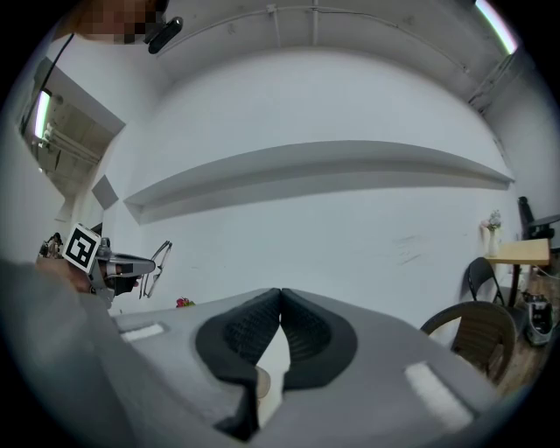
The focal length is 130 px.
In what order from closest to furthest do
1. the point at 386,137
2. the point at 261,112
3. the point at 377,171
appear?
1. the point at 386,137
2. the point at 261,112
3. the point at 377,171

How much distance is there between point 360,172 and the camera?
0.590 m

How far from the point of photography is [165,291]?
59.6 centimetres

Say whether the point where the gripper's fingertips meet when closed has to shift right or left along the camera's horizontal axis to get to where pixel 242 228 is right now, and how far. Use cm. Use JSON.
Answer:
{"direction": "left", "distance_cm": 17.3}

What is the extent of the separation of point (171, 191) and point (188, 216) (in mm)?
219

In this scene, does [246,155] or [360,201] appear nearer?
[246,155]

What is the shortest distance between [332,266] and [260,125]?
2.284 ft

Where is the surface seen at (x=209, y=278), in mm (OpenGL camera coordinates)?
(-355, -279, -581)

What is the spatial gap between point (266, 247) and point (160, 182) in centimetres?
66.7

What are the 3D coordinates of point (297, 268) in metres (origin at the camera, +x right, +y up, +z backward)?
(0.069, -0.196, -0.546)

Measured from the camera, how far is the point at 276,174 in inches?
25.14

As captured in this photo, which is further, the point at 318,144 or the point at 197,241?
the point at 197,241

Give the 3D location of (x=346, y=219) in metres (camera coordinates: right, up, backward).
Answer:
(0.293, 0.015, -0.560)

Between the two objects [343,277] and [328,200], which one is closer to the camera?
[343,277]

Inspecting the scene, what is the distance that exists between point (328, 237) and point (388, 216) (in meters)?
0.324

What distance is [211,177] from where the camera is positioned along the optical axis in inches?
24.32

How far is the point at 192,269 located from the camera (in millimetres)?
600

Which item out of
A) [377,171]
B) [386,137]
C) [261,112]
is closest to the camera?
[386,137]

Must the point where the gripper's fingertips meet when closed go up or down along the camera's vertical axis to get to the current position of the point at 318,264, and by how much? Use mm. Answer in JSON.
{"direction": "down", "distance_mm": 127}

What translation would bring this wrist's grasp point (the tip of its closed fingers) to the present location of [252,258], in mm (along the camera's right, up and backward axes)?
(-122, -109, -469)

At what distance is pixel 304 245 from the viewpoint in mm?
561

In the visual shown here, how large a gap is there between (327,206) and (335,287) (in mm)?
358

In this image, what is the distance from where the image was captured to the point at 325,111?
489 mm

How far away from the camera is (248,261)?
57.6 centimetres

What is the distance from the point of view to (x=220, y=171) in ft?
1.930

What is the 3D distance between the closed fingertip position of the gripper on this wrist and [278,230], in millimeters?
480

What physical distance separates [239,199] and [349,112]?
69.2 centimetres
